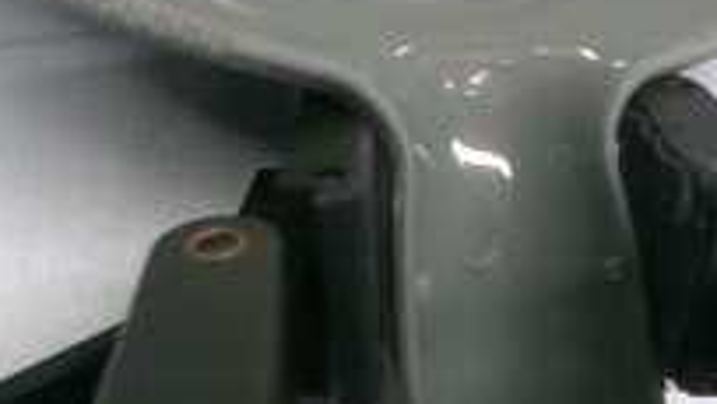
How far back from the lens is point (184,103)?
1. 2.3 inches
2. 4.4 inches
2. 4.4 inches
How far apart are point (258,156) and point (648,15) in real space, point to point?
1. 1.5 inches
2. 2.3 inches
2. 2.3 inches
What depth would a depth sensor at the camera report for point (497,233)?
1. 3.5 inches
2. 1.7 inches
1. 3.5 inches
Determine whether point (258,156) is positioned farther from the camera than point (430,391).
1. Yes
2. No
1. Yes
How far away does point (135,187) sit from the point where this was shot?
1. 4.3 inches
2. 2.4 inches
1. 4.3 inches
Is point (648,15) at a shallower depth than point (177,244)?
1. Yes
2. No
2. No
